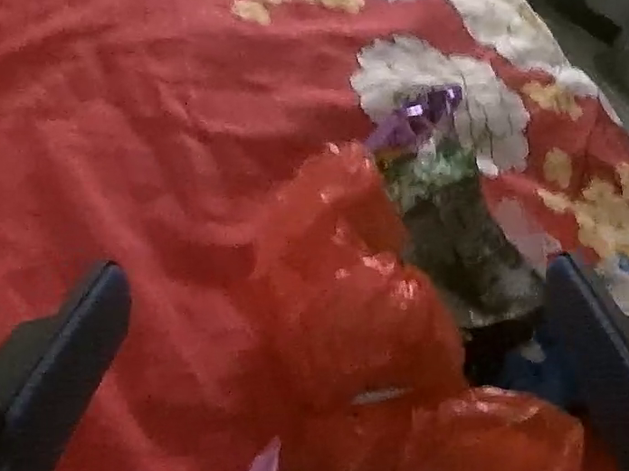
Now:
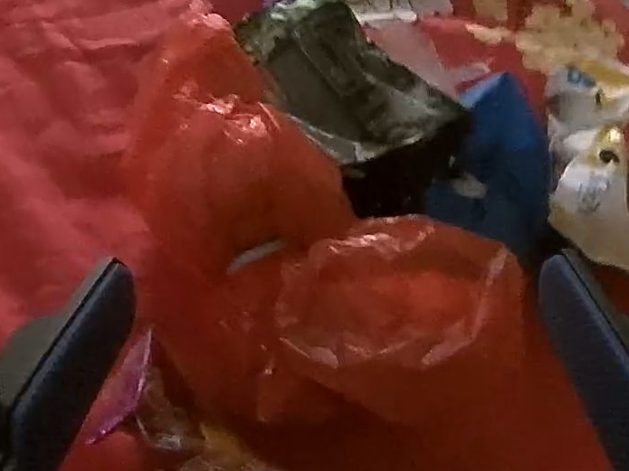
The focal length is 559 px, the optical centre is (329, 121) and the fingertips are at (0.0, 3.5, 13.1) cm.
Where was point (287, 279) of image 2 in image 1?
[415, 426]
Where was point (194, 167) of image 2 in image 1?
[351, 315]
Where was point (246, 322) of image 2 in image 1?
[363, 448]
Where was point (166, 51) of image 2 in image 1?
[325, 187]
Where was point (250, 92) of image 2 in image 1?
[396, 248]
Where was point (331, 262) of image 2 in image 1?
[455, 420]
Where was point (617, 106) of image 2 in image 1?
out of view
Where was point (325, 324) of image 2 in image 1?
[441, 466]
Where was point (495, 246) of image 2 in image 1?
[572, 422]
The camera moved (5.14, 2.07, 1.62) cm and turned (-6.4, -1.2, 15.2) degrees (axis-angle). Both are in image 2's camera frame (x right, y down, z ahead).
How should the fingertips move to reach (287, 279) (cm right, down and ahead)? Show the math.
In image 1: (415, 426)
Lens distortion: too large to triangulate
Depth by eye ≈ 11.8 cm
Right of the camera = (x - centre x) · depth / focal length = (287 - 329) · 11.8 / 559 = -0.9 cm
Down from the camera = (y - centre y) · depth / focal length = (279 - 121) · 11.8 / 559 = 3.3 cm
From the fingertips = (right, down, depth) - fingertips = (-0.9, 3.3, 11.8) - (0.0, 3.5, 13.1) = (-0.9, -0.2, -1.3) cm
Between the fingers? yes
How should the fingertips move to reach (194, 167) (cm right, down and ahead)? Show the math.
In image 1: (351, 315)
Lens distortion: small
Without the rotation = (351, 315) rotated by (6.4, 1.2, -15.2) degrees = (402, 235)
Shift in x = 402 - 194 = 208 px
Pixels from centre = 402 - 329 = 73 px
Depth = (focal length · move right - pixels from centre · move ahead) / shift = (559 · 5.14 - 73 · 1.62) / 208 = (2873.26 - 118.26) / 208 = 2755 / 208 = 13.2 cm
Right of the camera = (x - centre x) · depth / focal length = (194 - 329) · 13.2 / 559 = -3.2 cm
Down from the camera = (y - centre y) · depth / focal length = (167 - 121) · 13.2 / 559 = 1.1 cm
From the fingertips = (right, down, depth) - fingertips = (-3.2, 1.1, 13.2) - (0.0, 3.5, 13.1) = (-3.2, -2.4, 0.1) cm
Between the fingers? no
